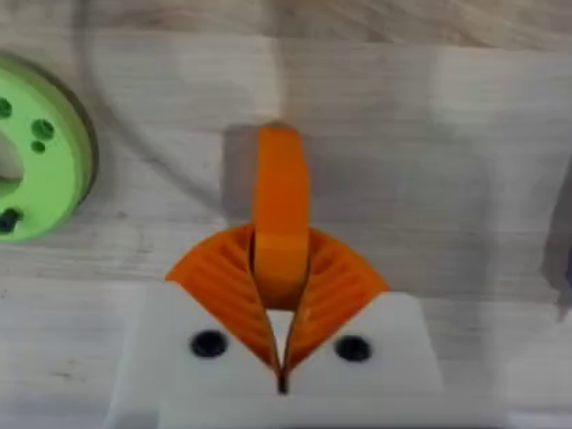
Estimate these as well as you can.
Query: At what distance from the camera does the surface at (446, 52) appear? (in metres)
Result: 0.224 metres
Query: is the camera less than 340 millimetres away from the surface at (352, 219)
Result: Yes
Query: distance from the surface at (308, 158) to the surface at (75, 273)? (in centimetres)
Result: 14.5 centimetres
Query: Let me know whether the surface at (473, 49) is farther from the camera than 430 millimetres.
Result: No
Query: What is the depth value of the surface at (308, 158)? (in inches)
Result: 9.7 inches
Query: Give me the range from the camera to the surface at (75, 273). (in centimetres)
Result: 27.4 centimetres
